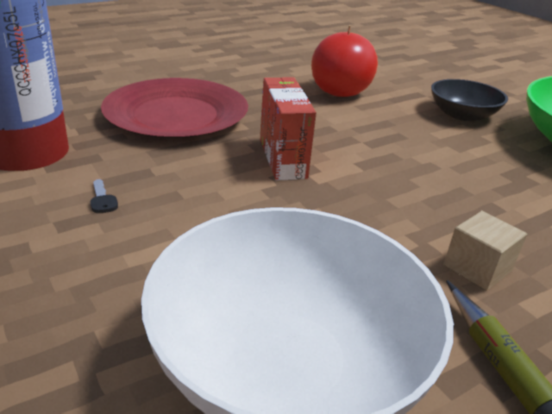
Depth reading at the block located at (484, 249)? -> 14.4in from the camera.
How far does pixel (329, 308) lie from the point of view of this shot? -> The depth is 13.4in.
What depth does the camera see the box located at (286, 128) at? -> The box located at (286, 128) sits about 17.8in away.
Which of the bowl located at (467, 96) and pixel (64, 135) is the camera farther from? -> The bowl located at (467, 96) is further.
How far into the scene is pixel (193, 370), counting from the camera? -> It's about 11.1in away.
So how far away from us is pixel (310, 313) in this picture? -> Maybe 13.3in.
How far does the plate located at (174, 107) lie from the point of view of this shot? -> The camera is 23.1in from the plate located at (174, 107).
